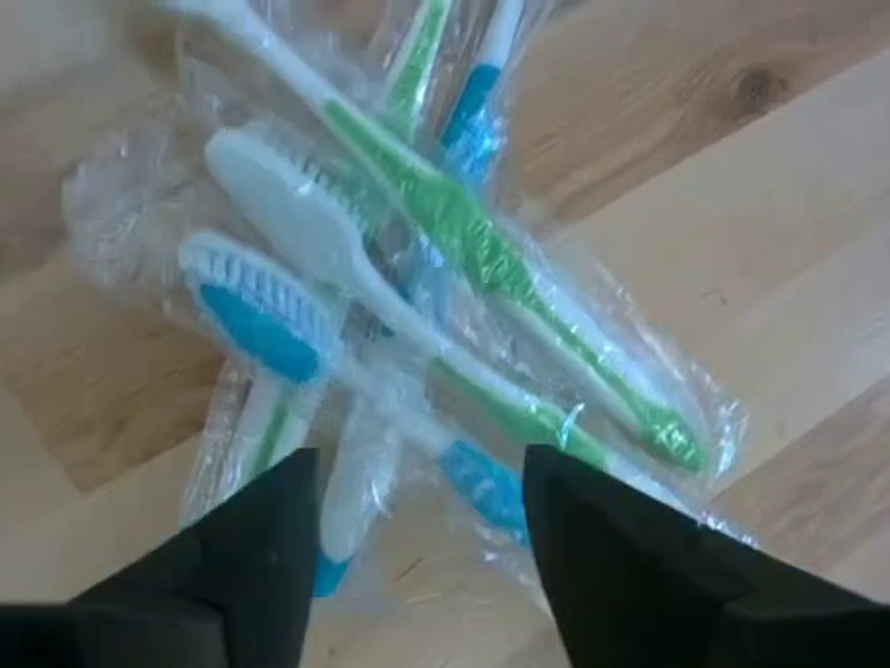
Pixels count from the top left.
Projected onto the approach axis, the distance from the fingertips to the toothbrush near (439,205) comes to 0.025 m.
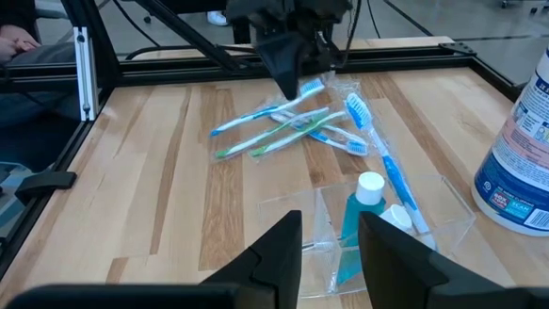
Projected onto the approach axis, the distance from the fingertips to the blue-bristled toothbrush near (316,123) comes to 0.361 m.
